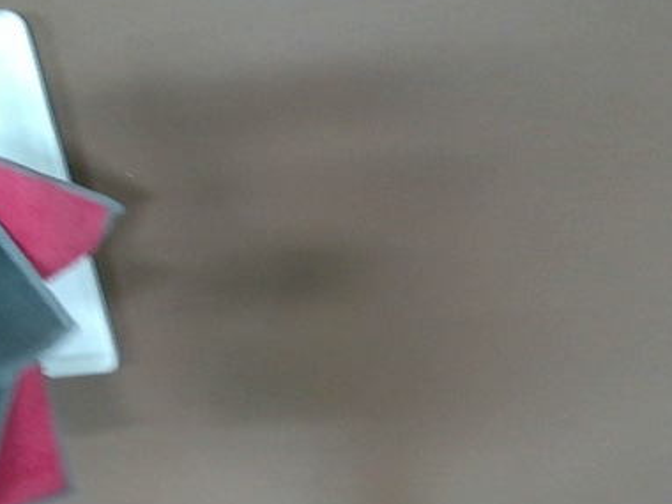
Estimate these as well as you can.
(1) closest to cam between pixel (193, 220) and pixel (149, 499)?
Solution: pixel (193, 220)
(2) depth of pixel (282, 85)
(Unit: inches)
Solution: 16.4
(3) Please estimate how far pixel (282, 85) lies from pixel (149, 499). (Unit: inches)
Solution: 13.7
